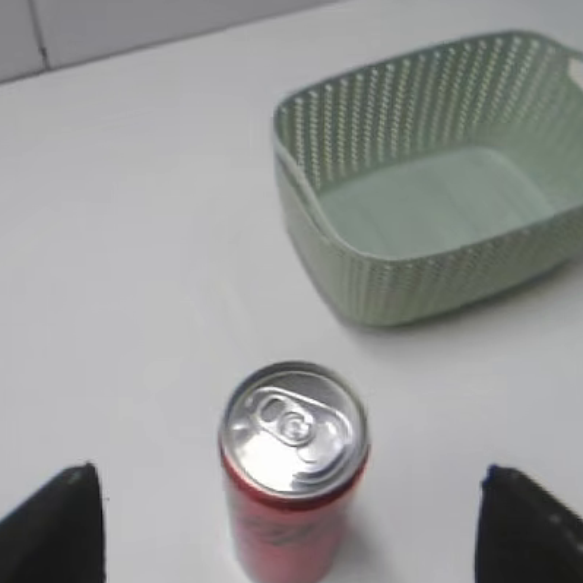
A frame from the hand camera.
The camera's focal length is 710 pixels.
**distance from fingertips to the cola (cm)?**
11.3 cm

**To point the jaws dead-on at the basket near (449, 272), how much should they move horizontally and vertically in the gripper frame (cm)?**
9.3 cm to the right; 3.8 cm down

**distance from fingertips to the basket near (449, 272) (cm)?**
30.7 cm

